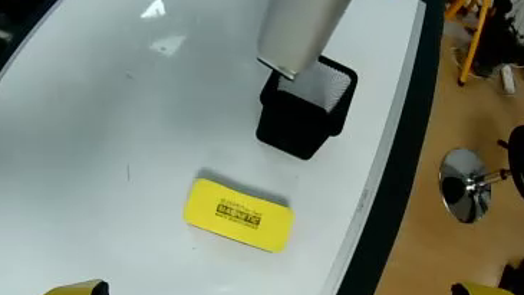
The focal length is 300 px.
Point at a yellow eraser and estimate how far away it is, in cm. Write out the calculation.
Pixel: (259, 222)
Edge pixels: (188, 198), (287, 232)
Span in pixels = sqrt((287 - 188)^2 + (232 - 198)^2) = 105 px
True span: about 10.8 cm
Distance = focal length * true span / span in pixels = 300 * 10.8 / 105 = 30.9 cm
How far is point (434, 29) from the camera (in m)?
0.481
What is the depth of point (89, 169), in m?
0.311
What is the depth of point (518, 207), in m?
1.356
